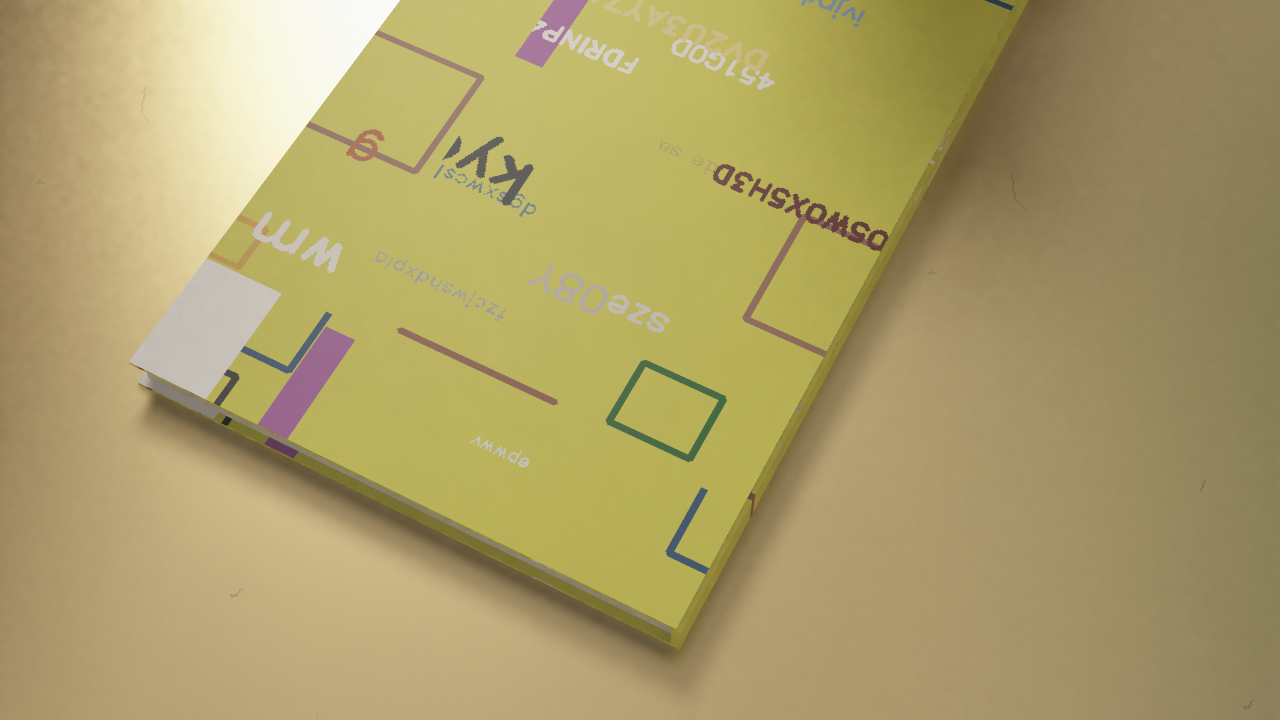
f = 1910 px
Tell me the distance from the viewpoint to the surface at <413, 599>. Along the camera's viewing axis, the surface at <413, 599> is 39.4 cm out.
How far into the scene is the surface at <695, 172>, counting from the camera? In this image, the depth of the surface at <695, 172> is roughly 43.5 cm.
Depth reading at the surface at <1241, 273>? In camera coordinates, the surface at <1241, 273> has a depth of 43.5 cm.
